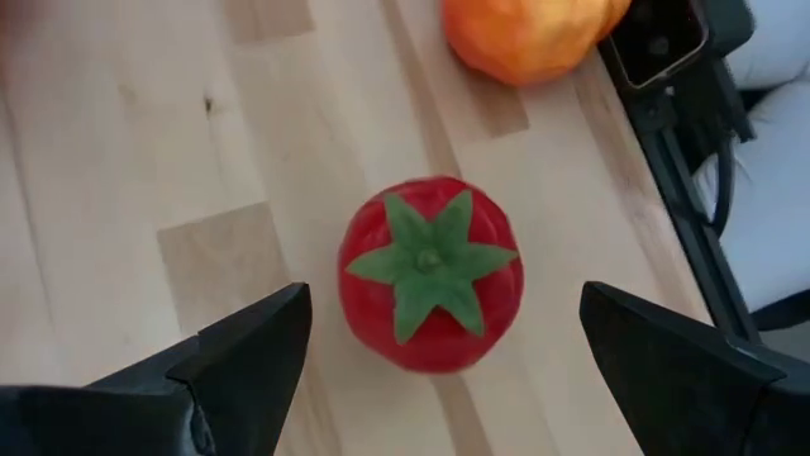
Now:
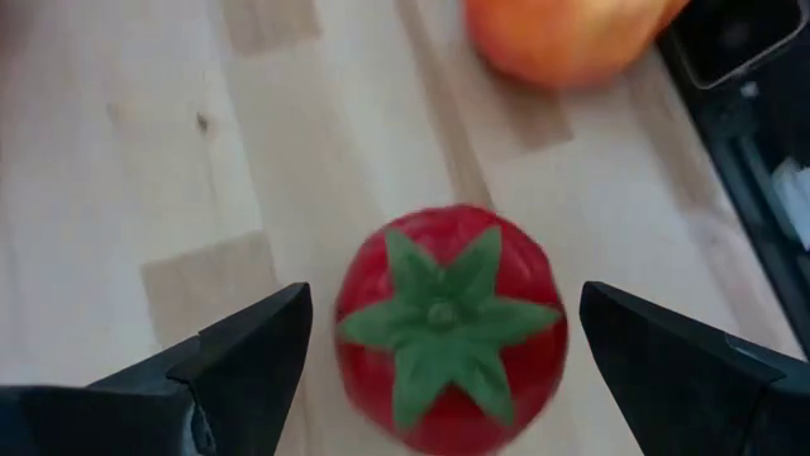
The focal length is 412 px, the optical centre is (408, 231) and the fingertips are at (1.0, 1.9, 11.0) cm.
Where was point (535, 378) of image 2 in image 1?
[500, 304]
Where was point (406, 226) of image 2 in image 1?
[399, 191]
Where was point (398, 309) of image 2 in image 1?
[395, 254]
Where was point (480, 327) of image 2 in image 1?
[457, 266]
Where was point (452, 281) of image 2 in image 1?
[435, 233]
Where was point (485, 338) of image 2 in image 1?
[462, 274]
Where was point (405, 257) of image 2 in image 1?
[399, 215]
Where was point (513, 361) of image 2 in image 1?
[483, 291]
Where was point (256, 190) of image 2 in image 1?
[259, 166]
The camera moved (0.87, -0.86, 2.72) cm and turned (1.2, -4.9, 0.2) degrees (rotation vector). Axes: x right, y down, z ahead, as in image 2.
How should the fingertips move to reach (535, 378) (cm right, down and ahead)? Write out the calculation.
Same point in image 1: (500, 304)
Lens distortion: small
With the camera's turn undone = (500, 304) rotated by (-1.2, 4.9, -0.2) degrees = (539, 314)
Disparity in y = 314 - 378 = -64 px
Pixels from centre = 314 - 231 = 83 px
Depth = (focal length * move down - pixels from centre * move ahead) / disparity = (412 * (-0.86) - 83 * 2.72) / (-64) = (-354.32 - 225.76) / (-64) = -580.08 / (-64) = 9.1 cm
Right of the camera = (x - centre x) * depth / focal length = (535 - 408) * 9.1 / 412 = 2.8 cm
Down from the camera = (y - centre y) * depth / focal length = (378 - 231) * 9.1 / 412 = 3.2 cm
From the fingertips = (right, down, depth) - fingertips = (2.8, 3.2, 9.1) - (1.0, 1.9, 11.0) = (1.8, 1.3, -1.9) cm
Would the fingertips close on that exact spot? yes
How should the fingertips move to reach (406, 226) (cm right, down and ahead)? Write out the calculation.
Same point in image 1: (399, 191)
Lens distortion: small
With the camera's turn undone = (399, 191) rotated by (-1.2, 4.9, -0.2) degrees = (434, 200)
Disparity in x = 434 - 406 = 28 px
Pixels from centre = 434 - 408 = 26 px
Depth = (focal length * move right - pixels from centre * move ahead) / disparity = (412 * 0.87 - 26 * 2.72) / 28 = (358.44 - 70.72) / 28 = 287.72 / 28 = 10.3 cm
Right of the camera = (x - centre x) * depth / focal length = (406 - 408) * 10.3 / 412 = -0.1 cm
Down from the camera = (y - centre y) * depth / focal length = (226 - 231) * 10.3 / 412 = -0.1 cm
From the fingertips = (right, down, depth) - fingertips = (-0.1, -0.1, 10.3) - (1.0, 1.9, 11.0) = (-1.1, -2.0, -0.7) cm
Would the fingertips close on that exact spot? no
